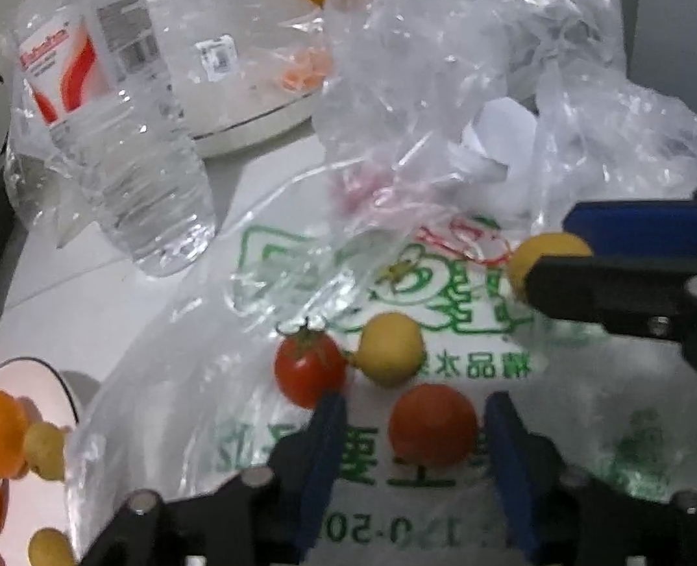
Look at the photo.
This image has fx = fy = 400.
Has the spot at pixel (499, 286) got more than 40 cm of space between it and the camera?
No.
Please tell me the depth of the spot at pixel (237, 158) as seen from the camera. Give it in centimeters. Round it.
That's 29 cm.
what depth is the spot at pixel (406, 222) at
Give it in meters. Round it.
It's roughly 0.15 m from the lens.
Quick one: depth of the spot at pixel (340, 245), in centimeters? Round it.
16 cm, roughly.
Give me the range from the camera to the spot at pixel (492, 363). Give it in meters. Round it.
That's 0.14 m.
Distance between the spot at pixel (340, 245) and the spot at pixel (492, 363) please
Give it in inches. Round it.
I get 3 in.
